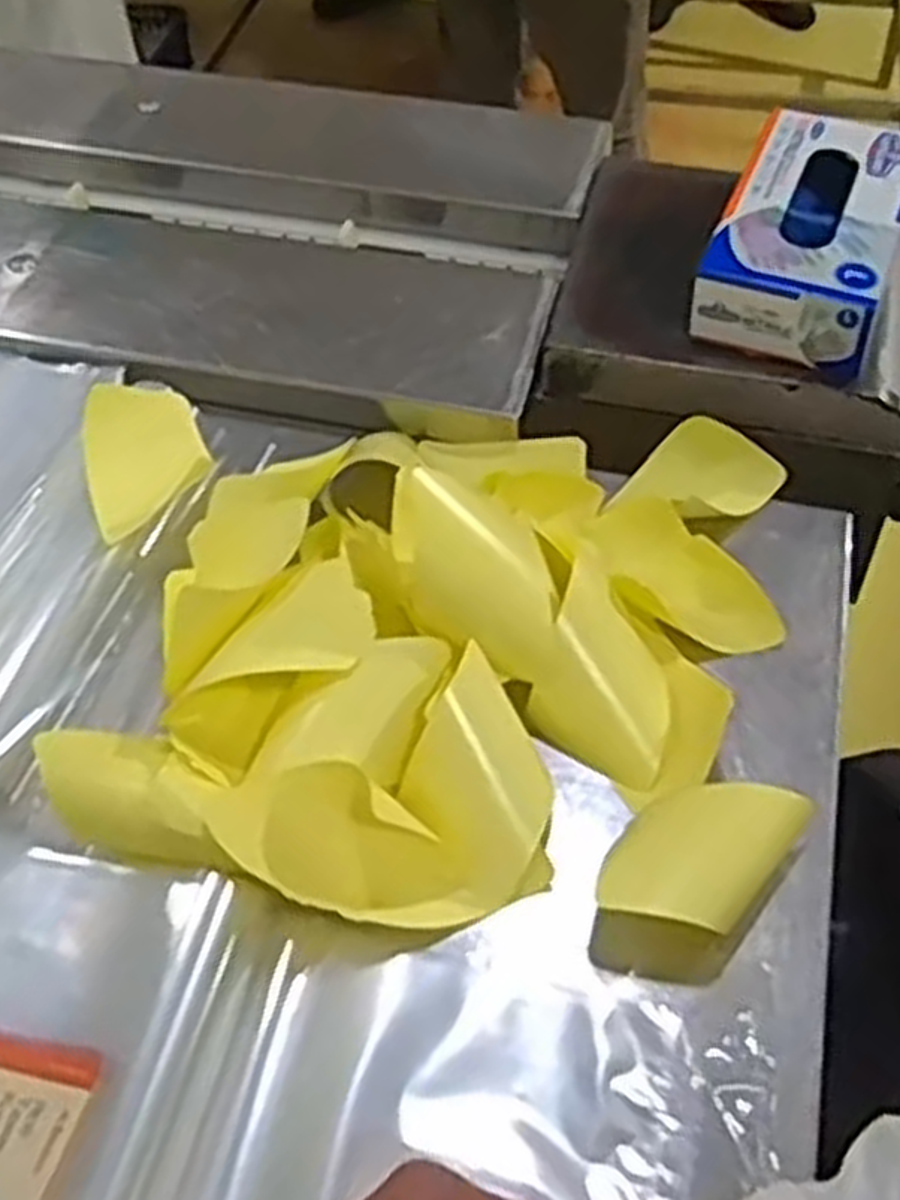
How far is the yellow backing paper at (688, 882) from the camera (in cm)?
63.4
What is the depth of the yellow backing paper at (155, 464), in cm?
82.7
